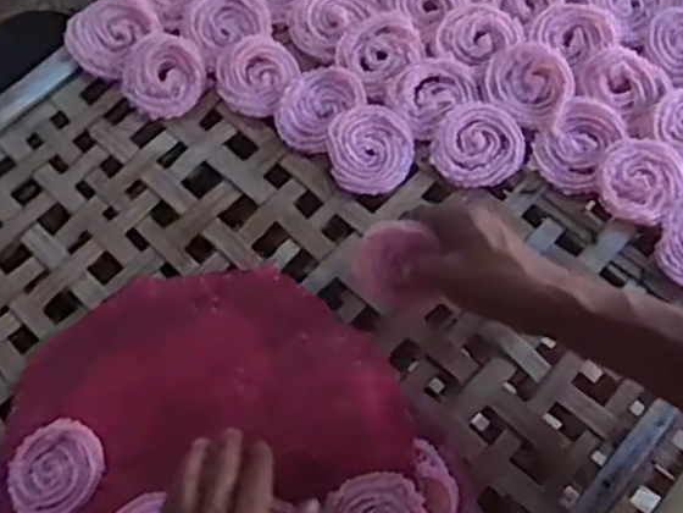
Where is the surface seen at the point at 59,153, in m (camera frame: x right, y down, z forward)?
(-0.239, -0.088, 0.665)

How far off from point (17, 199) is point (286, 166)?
0.751ft

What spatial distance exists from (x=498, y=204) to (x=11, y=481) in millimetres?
419

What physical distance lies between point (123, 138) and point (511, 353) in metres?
0.38

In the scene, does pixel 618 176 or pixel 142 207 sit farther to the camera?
pixel 142 207

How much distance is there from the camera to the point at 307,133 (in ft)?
2.07

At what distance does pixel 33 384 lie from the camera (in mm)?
592

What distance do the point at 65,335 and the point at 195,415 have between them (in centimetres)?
12.8

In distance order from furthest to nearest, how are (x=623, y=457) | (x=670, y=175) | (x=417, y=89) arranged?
(x=417, y=89), (x=670, y=175), (x=623, y=457)

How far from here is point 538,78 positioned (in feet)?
2.00

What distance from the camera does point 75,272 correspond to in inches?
24.61

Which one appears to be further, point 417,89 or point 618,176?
point 417,89

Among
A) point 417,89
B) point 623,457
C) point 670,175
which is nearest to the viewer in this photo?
point 623,457

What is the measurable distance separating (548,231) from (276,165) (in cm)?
23.5

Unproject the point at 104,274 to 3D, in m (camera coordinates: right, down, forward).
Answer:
(-0.190, 0.015, 0.621)

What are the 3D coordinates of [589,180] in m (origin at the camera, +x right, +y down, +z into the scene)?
(0.202, -0.062, 0.573)

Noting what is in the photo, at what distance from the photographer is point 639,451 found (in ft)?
1.61

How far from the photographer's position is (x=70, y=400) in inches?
22.72

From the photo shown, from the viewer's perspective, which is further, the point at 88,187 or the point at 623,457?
the point at 88,187

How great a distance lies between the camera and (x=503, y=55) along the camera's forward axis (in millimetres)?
619

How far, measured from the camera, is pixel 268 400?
0.56 m

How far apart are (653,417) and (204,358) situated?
341 millimetres

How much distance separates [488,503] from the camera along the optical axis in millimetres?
530
